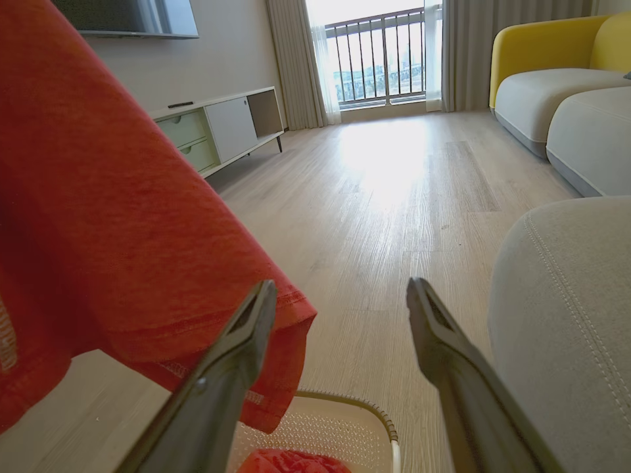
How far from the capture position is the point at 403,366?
67.3cm

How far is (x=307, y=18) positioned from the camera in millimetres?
3061

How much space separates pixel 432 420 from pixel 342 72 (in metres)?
3.541

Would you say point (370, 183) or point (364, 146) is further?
point (364, 146)

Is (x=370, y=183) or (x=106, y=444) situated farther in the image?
(x=370, y=183)

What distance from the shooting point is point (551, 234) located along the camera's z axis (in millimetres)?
396

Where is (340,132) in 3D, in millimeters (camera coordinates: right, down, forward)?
(235, -979, 3071)

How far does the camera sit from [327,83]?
3.389 meters

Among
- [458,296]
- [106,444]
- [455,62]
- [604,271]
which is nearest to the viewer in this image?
[604,271]

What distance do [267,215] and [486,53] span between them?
2.699 m

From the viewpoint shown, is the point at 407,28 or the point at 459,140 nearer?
the point at 459,140

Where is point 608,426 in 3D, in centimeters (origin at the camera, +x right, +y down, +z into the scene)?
(21.8, 14.2, 22.2)

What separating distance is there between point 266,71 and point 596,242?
129.63 inches

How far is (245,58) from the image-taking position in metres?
2.788

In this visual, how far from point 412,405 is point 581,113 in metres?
1.176

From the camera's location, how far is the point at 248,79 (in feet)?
9.262

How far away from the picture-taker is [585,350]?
26.9 centimetres

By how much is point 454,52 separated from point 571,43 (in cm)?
108.9

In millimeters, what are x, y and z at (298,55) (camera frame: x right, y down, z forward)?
(-171, -1795, 3241)

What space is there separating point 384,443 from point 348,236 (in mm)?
846

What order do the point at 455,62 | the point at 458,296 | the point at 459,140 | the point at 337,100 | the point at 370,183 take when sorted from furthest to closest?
1. the point at 337,100
2. the point at 455,62
3. the point at 459,140
4. the point at 370,183
5. the point at 458,296

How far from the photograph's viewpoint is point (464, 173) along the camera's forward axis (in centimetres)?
156.3

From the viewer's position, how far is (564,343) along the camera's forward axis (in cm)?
29.9
